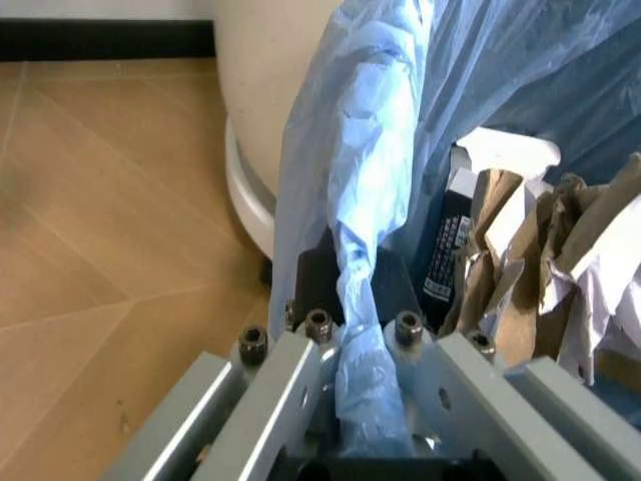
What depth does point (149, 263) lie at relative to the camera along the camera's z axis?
47.0 centimetres

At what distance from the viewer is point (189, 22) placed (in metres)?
0.649

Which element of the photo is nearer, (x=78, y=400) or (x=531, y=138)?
(x=531, y=138)

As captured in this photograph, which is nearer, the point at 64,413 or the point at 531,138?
the point at 531,138

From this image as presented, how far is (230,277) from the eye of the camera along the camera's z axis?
0.483 metres

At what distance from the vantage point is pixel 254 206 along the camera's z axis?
0.422 metres

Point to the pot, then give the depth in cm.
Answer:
(260,109), 32.3 cm

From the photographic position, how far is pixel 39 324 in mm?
408

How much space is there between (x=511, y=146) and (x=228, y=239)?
0.413 metres

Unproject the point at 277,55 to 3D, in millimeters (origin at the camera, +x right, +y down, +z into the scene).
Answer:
(-36, -125, 282)

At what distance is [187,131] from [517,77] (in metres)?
0.552

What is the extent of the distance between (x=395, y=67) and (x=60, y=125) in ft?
2.123

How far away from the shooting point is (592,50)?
160mm

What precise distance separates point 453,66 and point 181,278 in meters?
0.418

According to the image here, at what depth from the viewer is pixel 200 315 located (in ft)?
1.480

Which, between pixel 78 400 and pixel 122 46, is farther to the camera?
pixel 122 46

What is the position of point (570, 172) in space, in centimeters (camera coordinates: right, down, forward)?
(15.1, -3.3, 19.0)

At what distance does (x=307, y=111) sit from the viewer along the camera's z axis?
0.473 feet
